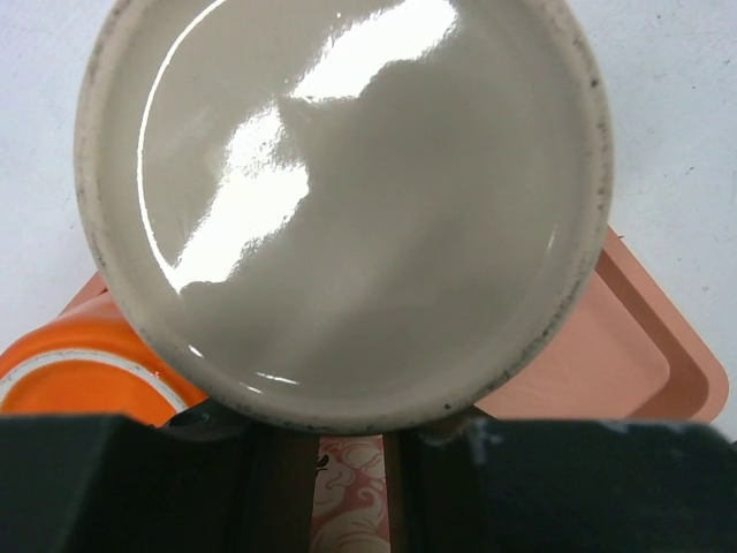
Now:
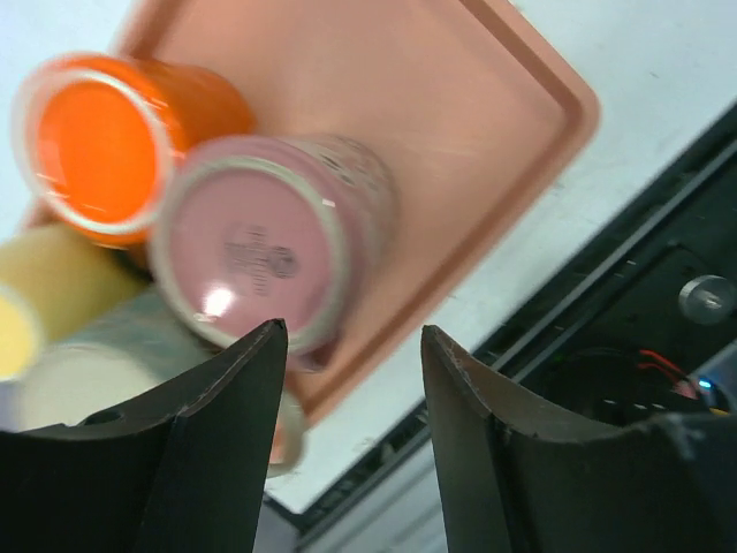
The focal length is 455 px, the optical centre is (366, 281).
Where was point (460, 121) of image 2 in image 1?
[544, 357]
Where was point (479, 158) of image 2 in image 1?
[562, 399]
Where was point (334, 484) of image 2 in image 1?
out of view
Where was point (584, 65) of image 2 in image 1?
[686, 305]
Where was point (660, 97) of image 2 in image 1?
out of view
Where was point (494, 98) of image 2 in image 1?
[588, 337]
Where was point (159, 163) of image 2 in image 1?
hidden
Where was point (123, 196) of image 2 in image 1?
hidden
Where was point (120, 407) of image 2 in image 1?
on the gripper
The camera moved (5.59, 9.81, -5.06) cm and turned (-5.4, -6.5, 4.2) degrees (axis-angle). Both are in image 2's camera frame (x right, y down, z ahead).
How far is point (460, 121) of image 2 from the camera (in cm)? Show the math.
In image 1: (544, 357)
Lens distortion: small
Corrected for the turn = (544, 357) rotated by (5.4, 6.5, -4.2) degrees = (608, 301)
Parallax in y = 301 − 121 = 180 px
Pixels from centre = 301 − 281 = 20 px
Depth = (focal length × move down − pixels from centre × move ahead) ÷ parallax = (455 × 9.81 − 20 × (-5.06)) ÷ 180 = (4463.55 − (-101.2)) ÷ 180 = 4564.75 ÷ 180 = 25.4 cm
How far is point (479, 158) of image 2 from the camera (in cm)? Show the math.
In image 1: (562, 399)
Lens distortion: small
Corrected for the turn = (562, 399) rotated by (5.4, 6.5, -4.2) degrees = (629, 343)
Parallax in y = 343 − 158 = 185 px
Pixels from centre = 343 − 281 = 62 px
Depth = (focal length × move down − pixels from centre × move ahead) ÷ parallax = (455 × 9.81 − 62 × (-5.06)) ÷ 185 = (4463.55 − (-313.72)) ÷ 185 = 4777.27 ÷ 185 = 25.8 cm
